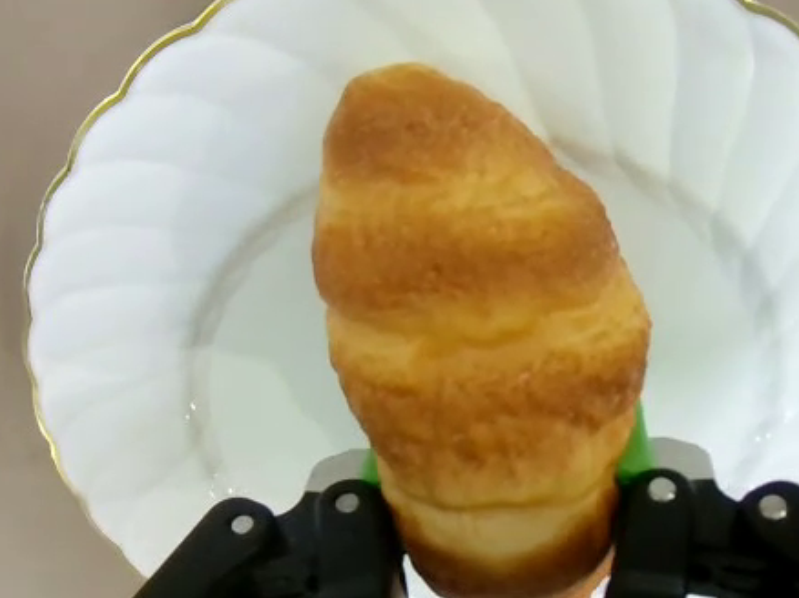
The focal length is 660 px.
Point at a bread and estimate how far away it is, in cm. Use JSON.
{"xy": [475, 361], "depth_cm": 9.2}
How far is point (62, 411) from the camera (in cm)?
13.1
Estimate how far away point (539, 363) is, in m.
0.093
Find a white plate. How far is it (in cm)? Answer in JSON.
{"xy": [787, 177], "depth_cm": 12.3}
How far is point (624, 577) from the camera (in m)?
0.088
